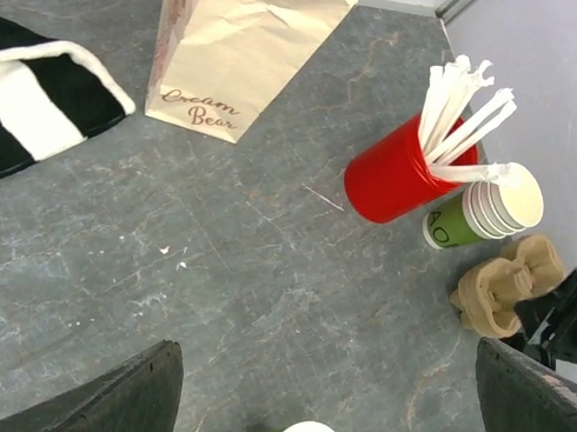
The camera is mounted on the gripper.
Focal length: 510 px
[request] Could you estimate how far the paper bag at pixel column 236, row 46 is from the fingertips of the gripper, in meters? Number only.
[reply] 0.414
